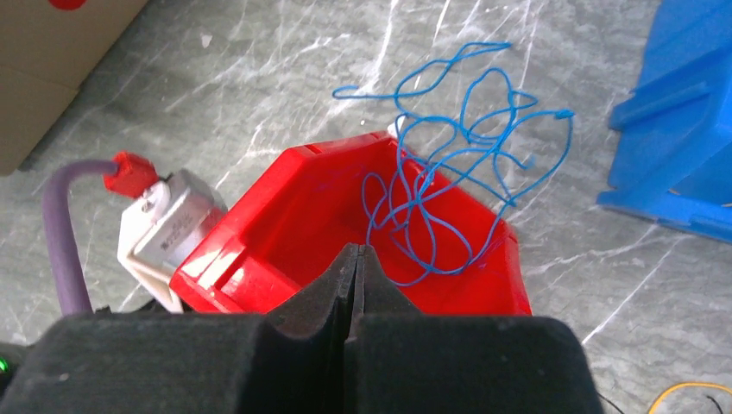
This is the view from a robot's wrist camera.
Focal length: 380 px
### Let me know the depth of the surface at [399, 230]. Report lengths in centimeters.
27.8 cm

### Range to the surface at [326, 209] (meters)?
0.231 m

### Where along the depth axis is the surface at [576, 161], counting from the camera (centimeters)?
27.6 cm

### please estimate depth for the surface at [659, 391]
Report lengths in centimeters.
26.9 cm

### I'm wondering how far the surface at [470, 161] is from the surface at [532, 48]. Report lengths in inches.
3.8 in

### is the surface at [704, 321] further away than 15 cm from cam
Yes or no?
Yes

